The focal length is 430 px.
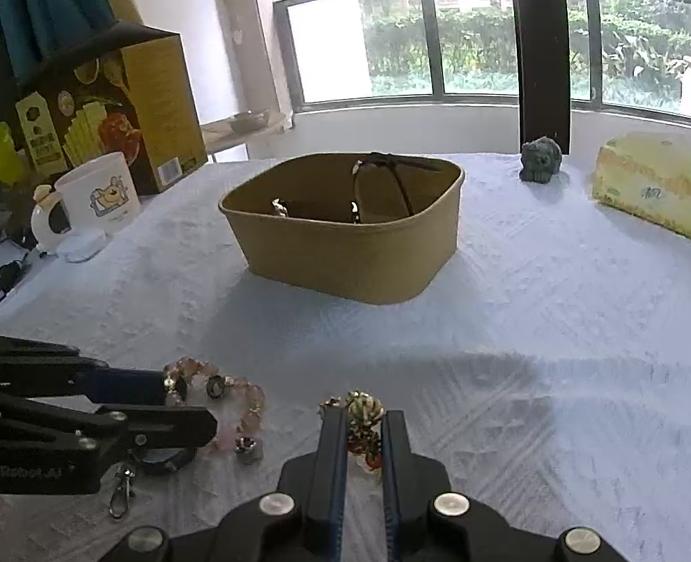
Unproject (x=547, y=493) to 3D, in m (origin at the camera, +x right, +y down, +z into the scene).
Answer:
(0.077, 0.080, 0.135)

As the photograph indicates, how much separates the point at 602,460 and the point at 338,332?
155mm

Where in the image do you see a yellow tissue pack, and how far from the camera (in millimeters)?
(661,184), 262 millimeters

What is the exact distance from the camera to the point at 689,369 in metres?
0.16

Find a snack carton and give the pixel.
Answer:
(125, 114)

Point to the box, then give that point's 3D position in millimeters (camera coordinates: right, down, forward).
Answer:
(347,233), at (1, -26, 231)

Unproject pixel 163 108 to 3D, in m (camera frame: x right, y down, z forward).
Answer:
(-0.252, -0.241, 0.521)

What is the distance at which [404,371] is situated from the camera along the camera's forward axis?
207 mm

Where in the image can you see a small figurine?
(540, 160)

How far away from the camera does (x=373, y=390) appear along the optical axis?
0.20 metres

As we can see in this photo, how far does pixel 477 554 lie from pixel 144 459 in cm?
16.8

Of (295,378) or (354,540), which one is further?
(295,378)

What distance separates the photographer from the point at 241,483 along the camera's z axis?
0.17 metres

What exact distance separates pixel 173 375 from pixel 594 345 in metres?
0.22

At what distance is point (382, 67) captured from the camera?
1937 millimetres

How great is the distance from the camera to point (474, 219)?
0.33 metres

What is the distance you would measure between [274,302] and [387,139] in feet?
6.21

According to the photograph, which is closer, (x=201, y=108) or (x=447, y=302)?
(x=447, y=302)

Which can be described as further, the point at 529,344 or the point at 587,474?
the point at 529,344

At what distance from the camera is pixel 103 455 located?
11.9 centimetres

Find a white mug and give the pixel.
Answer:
(97, 198)

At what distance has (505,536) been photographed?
0.06 meters
